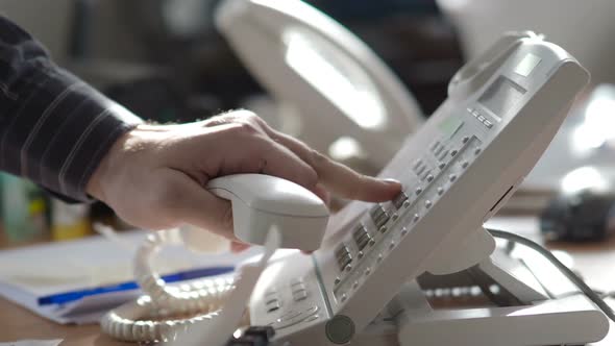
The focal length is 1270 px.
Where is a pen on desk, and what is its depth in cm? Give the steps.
Pixel: (130, 286)
Endpoints: (39, 302), (232, 267)
Apparent size = √((232 - 39)² + (302 - 267)²) = 196 px
Actual size ≈ 13.0 cm
Distance from the camera = focal length · actual size / apparent size = 1270 · 13.0 / 196 = 84.2 cm
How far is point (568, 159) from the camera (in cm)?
115.7
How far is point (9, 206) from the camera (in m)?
1.122
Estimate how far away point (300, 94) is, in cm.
113.3
